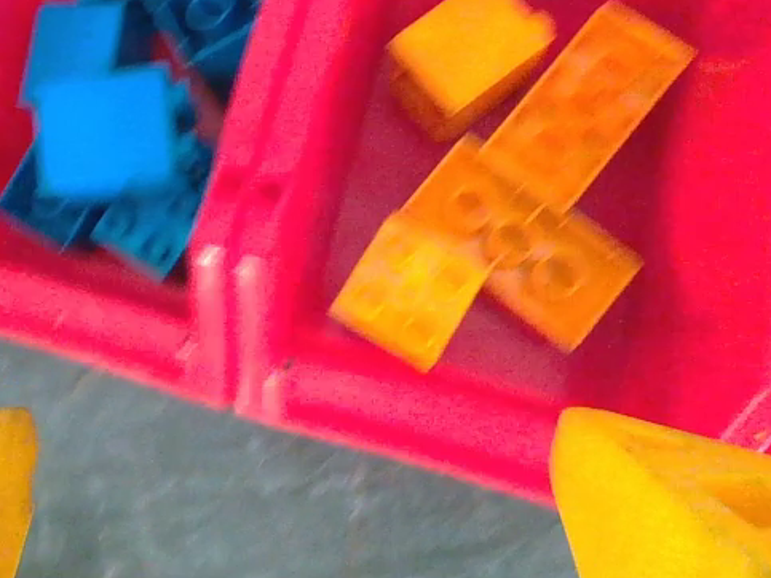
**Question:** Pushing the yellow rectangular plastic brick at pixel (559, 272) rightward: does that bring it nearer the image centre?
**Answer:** no

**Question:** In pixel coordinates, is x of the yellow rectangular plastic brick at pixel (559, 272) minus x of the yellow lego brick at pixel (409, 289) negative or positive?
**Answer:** positive

